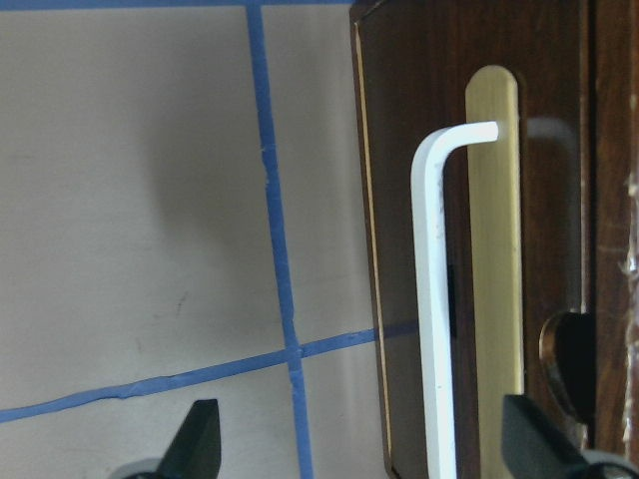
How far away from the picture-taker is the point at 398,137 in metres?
0.266

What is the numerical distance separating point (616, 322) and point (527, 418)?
41 millimetres

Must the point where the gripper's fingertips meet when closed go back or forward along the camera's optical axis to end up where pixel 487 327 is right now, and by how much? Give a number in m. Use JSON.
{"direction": "forward", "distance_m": 0.036}

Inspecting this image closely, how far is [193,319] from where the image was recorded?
31.3 centimetres

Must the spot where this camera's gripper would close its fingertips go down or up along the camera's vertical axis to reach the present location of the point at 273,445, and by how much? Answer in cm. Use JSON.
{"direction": "down", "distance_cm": 9.4}

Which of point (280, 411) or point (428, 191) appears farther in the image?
point (280, 411)

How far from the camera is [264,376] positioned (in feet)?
1.090

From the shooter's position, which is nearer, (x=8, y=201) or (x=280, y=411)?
(x=8, y=201)

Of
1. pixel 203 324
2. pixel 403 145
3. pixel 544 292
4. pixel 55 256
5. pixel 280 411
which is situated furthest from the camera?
pixel 280 411

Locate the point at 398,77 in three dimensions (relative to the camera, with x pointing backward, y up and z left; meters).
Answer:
(-0.256, 0.091, -0.042)

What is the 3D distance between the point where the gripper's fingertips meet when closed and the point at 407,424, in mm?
180

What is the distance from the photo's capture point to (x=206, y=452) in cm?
13.0

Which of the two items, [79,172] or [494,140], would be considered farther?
[79,172]

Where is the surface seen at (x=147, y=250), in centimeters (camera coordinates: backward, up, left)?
(-29.8, -0.6, 11.3)

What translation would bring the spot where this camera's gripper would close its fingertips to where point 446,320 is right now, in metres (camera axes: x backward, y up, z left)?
(-0.020, 0.027, -0.036)

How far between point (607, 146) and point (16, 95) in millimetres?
296

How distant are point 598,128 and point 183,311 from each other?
260 mm

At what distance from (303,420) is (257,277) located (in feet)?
0.380

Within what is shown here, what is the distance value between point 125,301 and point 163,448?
0.352ft

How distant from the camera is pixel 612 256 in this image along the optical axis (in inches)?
5.31

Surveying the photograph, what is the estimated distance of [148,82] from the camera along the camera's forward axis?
11.20 inches

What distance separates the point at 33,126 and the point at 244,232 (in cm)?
13.8

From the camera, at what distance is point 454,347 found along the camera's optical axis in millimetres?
225

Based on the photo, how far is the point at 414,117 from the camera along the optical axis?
0.796 ft

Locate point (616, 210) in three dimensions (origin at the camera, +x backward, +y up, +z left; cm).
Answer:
(-13.2, 0.9, -8.4)

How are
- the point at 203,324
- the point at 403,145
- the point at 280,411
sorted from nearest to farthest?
the point at 403,145 → the point at 203,324 → the point at 280,411

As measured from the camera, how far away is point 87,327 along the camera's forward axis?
0.295 meters
